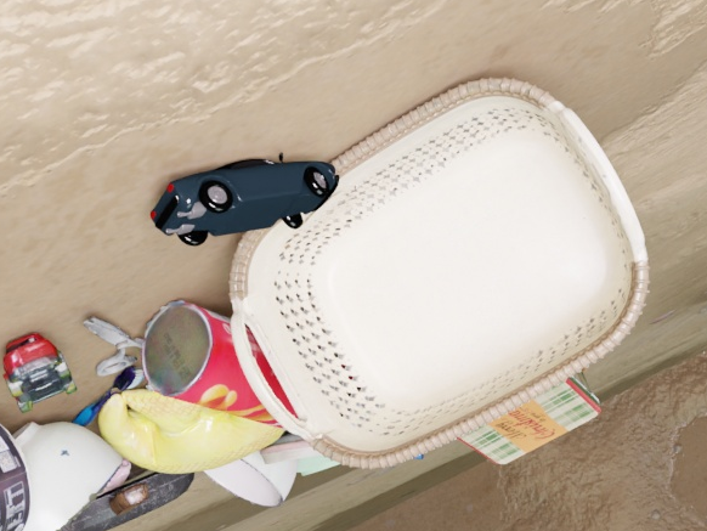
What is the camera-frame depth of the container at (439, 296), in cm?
70.5
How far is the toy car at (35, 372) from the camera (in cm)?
75.1
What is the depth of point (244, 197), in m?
0.610
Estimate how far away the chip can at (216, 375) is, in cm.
86.2
